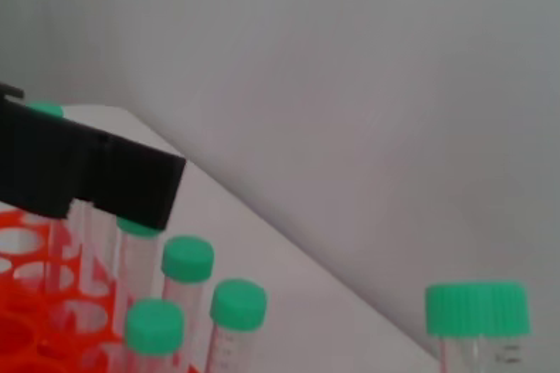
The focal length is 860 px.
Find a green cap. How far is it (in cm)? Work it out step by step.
Position in the image: (240, 301)
Opposite edges: (213, 300), (265, 309)
Apparent span = √((265 - 213)² + (309 - 300)²) = 53 px
Physical span ≈ 1.9 cm
Depth = focal length · physical span / apparent span = 860 · 1.9 / 53 = 30.8 cm
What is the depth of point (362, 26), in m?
0.56
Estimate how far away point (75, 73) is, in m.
0.86
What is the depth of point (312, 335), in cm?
53.6
